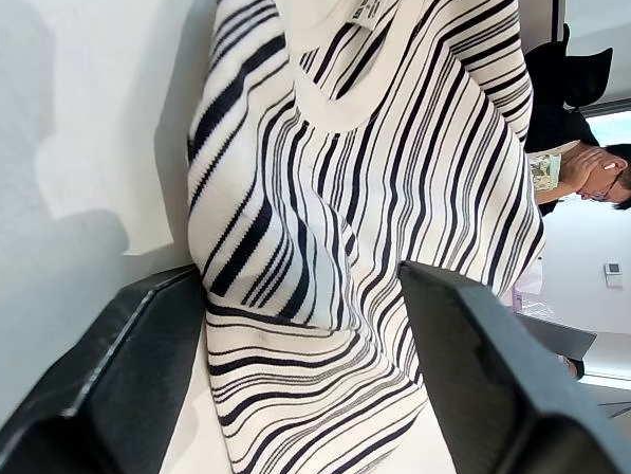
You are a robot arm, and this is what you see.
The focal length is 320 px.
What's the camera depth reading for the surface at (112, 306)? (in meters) ~0.064 m.
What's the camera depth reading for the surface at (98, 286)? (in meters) ~0.078 m.
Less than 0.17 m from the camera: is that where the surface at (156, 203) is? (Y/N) Y.
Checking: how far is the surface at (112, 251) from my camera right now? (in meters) ~0.081 m.
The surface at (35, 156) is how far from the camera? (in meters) ~0.070 m.
